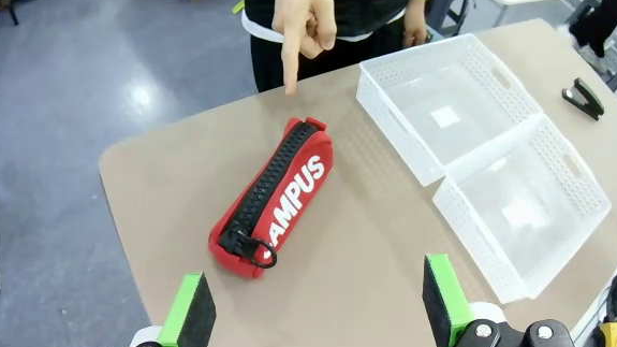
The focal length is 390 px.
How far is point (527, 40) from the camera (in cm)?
84.5
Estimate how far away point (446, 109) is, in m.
0.662
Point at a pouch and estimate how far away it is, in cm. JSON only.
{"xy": [270, 199], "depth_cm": 42.8}
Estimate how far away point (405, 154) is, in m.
0.578
